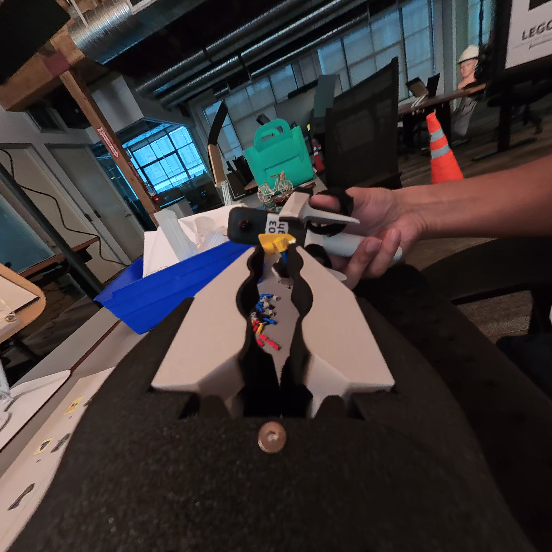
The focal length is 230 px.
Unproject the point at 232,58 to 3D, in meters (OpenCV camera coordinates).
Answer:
(-0.912, -4.530, 4.818)

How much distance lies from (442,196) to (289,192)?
0.84 meters

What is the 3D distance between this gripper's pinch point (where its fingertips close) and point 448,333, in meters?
0.17

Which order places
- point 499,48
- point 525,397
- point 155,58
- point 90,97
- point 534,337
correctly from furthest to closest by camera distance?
1. point 155,58
2. point 90,97
3. point 499,48
4. point 534,337
5. point 525,397

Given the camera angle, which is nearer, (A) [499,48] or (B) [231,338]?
(B) [231,338]

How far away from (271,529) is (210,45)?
6102 mm

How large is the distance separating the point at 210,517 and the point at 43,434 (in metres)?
0.43

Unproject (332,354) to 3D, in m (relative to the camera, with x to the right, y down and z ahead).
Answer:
(0.018, 0.025, 0.072)

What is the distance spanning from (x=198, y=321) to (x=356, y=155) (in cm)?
123.4

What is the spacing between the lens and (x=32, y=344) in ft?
8.72

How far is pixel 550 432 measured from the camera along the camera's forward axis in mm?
125

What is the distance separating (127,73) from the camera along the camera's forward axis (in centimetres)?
432.1

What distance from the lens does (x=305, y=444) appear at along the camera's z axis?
4.9 cm

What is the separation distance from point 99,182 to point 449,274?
646.1cm

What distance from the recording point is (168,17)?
2.62m

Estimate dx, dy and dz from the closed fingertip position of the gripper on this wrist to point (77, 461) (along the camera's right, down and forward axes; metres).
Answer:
(-0.042, 0.054, -0.104)

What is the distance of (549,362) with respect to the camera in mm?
231

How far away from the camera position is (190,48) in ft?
13.94

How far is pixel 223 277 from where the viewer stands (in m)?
0.11

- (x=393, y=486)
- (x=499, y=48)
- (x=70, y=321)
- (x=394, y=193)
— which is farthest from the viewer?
(x=70, y=321)

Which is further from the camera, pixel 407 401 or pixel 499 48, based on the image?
pixel 499 48

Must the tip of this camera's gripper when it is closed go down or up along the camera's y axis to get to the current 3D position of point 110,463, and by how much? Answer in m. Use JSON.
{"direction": "down", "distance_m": 0.054}

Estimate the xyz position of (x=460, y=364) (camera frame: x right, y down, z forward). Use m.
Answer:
(0.136, 0.065, 0.171)

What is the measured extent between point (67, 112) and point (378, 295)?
6.54 meters

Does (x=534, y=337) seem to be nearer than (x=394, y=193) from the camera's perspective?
No

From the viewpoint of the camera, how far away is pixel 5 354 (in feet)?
6.36

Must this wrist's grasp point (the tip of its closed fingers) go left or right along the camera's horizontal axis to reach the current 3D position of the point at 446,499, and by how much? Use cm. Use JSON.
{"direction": "right", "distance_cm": 3.1}
